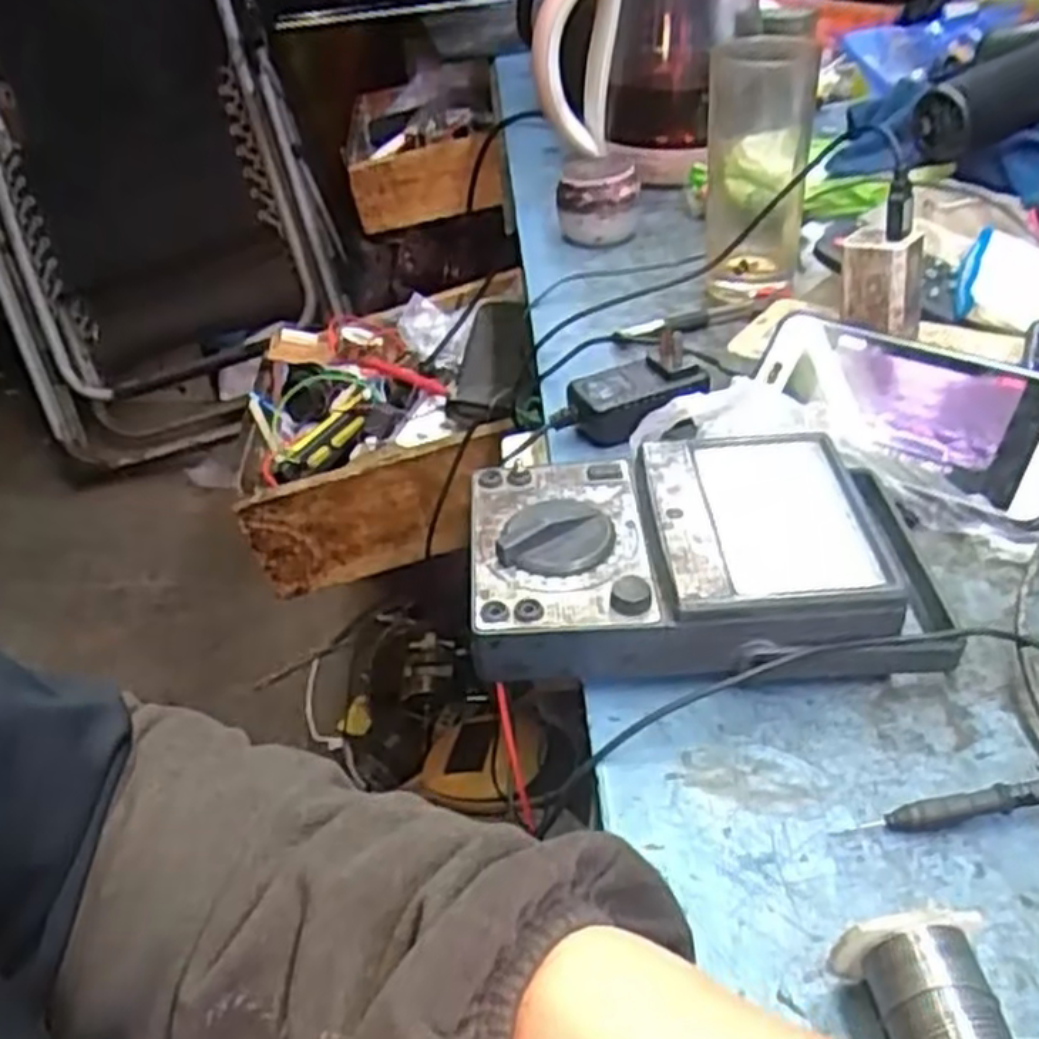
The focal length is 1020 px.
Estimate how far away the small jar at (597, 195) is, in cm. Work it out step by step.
Endpoints: (597, 157), (597, 247)
Real size ≈ 6.8 cm
Size in the image = 247 - 157 = 90 px
Depth = focal length · real size / size in the image = 1020 · 6.8 / 90 = 77.1 cm
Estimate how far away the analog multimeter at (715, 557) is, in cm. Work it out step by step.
Endpoints: (469, 621), (949, 615)
Real size ≈ 20.3 cm
Size in the image = √((949 - 469)² + (621 - 615)²) = 480 px
Depth = focal length · real size / size in the image = 1020 · 20.3 / 480 = 43.1 cm
